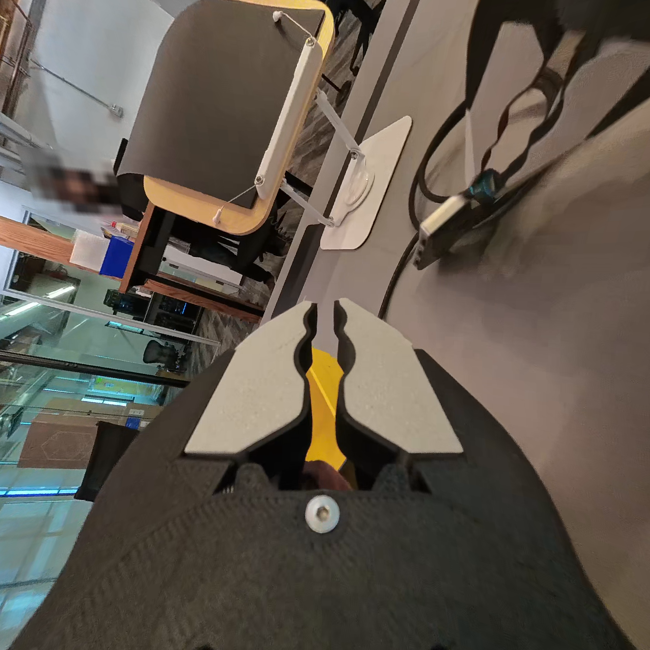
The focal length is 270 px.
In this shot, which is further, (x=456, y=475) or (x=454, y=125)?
(x=454, y=125)

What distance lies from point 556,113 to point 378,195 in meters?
0.307

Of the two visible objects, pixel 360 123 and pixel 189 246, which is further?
pixel 189 246

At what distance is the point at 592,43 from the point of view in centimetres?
12.2

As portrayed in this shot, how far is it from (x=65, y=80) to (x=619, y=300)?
206.43 inches

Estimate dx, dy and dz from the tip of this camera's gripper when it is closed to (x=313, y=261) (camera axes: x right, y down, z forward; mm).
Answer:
(-25, -125, 441)

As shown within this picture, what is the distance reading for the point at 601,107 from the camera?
0.138 meters

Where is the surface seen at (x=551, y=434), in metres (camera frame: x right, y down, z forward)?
(0.153, 0.074, 0.184)

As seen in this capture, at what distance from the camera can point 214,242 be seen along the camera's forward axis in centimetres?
231.0

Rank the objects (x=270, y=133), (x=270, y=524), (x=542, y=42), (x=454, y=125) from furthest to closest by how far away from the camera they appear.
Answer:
(x=270, y=133) > (x=454, y=125) > (x=542, y=42) > (x=270, y=524)

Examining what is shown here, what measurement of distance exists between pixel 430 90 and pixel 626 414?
48.0 centimetres

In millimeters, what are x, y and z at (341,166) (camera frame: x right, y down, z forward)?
(37, -353, 607)

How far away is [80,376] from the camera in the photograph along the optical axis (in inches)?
181.93

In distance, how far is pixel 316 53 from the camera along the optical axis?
0.366m

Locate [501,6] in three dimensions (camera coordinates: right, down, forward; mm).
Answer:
(80, -144, 123)

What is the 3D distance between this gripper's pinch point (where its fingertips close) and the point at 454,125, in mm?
342

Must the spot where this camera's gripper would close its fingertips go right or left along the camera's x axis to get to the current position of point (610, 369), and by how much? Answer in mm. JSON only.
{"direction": "right", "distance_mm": 178}

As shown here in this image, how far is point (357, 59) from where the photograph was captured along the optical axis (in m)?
2.750

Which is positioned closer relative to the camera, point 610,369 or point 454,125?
point 610,369

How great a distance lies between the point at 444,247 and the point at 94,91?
504.4 cm

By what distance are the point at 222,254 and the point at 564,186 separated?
100.08 inches

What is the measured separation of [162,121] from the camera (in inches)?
17.57

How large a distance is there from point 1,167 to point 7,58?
1.046 m

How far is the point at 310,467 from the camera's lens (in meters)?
0.220

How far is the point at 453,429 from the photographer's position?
0.222 ft

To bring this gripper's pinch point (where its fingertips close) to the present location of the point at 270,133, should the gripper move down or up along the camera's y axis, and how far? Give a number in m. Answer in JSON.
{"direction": "up", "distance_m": 0.258}

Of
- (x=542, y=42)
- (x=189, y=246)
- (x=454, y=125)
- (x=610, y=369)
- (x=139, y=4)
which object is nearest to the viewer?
(x=542, y=42)
